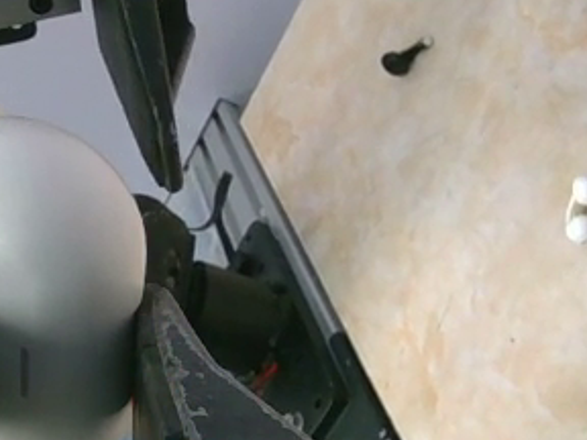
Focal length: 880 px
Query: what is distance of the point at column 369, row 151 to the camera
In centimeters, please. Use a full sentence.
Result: The range from the camera to the point at column 369, row 151 is 56.4 centimetres.
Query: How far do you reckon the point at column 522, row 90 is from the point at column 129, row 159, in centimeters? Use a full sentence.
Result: Between the point at column 522, row 90 and the point at column 129, row 159, the distance is 46.4 centimetres.
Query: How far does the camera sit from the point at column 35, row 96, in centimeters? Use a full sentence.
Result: The depth of the point at column 35, row 96 is 78.1 centimetres.
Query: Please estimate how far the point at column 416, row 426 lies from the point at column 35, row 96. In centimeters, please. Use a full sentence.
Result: distance from the point at column 416, row 426 to the point at column 35, row 96 is roughly 49.2 centimetres
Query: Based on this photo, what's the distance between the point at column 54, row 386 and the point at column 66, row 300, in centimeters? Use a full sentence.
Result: The real-world distance between the point at column 54, row 386 and the point at column 66, row 300 is approximately 1.3 centimetres.
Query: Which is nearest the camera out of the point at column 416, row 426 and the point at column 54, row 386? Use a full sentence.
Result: Of the point at column 416, row 426 and the point at column 54, row 386, the lower depth value goes to the point at column 54, row 386.
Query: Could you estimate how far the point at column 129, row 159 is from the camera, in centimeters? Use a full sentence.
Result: The point at column 129, row 159 has a depth from the camera of 83.9 centimetres.
